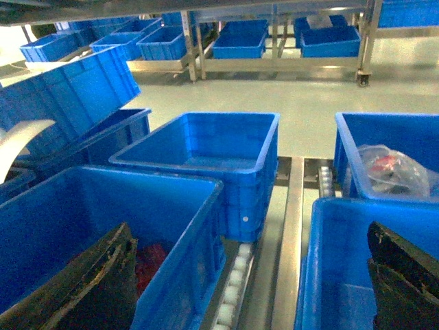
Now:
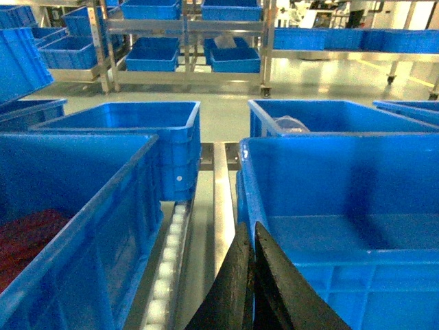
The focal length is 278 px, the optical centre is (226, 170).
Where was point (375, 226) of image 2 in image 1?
out of view
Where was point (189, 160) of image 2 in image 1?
[257, 200]
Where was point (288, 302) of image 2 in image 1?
on the gripper
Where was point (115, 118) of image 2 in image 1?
[193, 128]
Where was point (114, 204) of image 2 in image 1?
[161, 298]
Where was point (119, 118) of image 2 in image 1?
[196, 128]
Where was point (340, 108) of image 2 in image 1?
out of view
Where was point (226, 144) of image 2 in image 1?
[306, 160]
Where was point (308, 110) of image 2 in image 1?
[416, 125]
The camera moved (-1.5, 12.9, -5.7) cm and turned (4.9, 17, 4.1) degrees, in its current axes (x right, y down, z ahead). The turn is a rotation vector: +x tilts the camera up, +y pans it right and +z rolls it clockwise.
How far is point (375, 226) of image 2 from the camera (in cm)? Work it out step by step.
Same point in image 1: out of view, so can't triangulate
Estimated depth ≈ 51.3 cm
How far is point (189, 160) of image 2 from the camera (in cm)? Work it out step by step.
Same point in image 1: (257, 200)
Lens distortion: small
Without the rotation = (257, 200) rotated by (-4.9, -17, -4.1) degrees = (177, 226)
Disparity in y = 226 - 160 = 66 px
Pixels from centre = 226 - 170 = 56 px
Depth = (focal length * move down - pixels from centre * move ahead) / disparity = (278 * 12.9 - 56 * (-5.7)) / 66 = (3586.2 - (-319.2)) / 66 = 3905.4 / 66 = 59.2 cm
